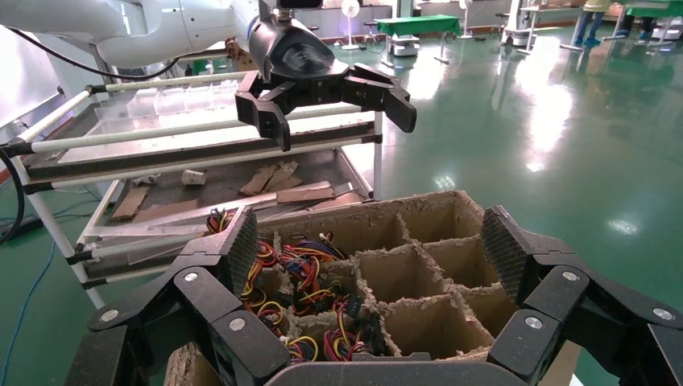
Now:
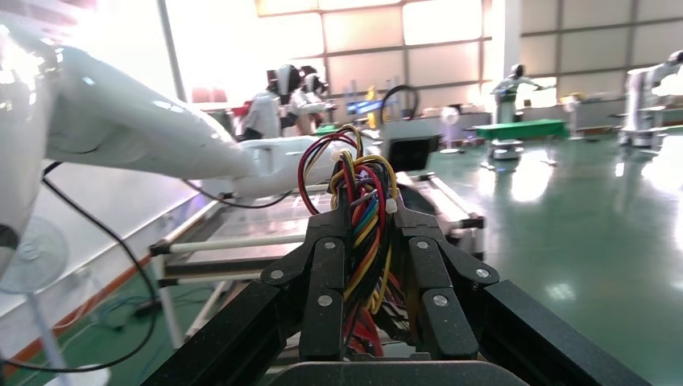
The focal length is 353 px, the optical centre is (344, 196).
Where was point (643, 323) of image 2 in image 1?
[503, 194]
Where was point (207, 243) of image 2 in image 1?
[80, 138]
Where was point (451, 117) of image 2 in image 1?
[352, 8]
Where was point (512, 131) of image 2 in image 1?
[411, 26]
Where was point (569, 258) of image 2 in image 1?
[454, 147]
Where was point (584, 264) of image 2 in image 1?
[465, 151]
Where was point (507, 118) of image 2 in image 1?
[406, 12]
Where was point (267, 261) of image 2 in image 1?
[160, 156]
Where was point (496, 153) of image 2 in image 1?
[395, 49]
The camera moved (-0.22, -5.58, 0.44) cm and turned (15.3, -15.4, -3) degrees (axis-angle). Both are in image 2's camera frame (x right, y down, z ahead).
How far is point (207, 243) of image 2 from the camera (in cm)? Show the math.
Match in image 1: (80, 138)
Lens distortion: small
Corrected for the turn = (80, 138) rotated by (-15.3, 15.4, 3) degrees = (208, 225)
Parallax in y = 225 - 243 = -18 px
Pixels from centre = 225 - 196 = 29 px
Depth = (focal length × move down - pixels from centre × move ahead) / parallax = (353 × (-5.58) - 29 × 0.44) / (-18) = (-1969.74 - 12.76) / (-18) = -1982.5 / (-18) = 110.1 cm
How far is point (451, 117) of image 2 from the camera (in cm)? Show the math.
Match in image 1: (352, 8)
Lens distortion: small
Corrected for the turn = (352, 8) rotated by (-15.3, 15.4, 3) degrees = (452, 114)
Parallax in y = 114 - 117 = -3 px, too small to triangulate
Depth ≈ 619.7 cm
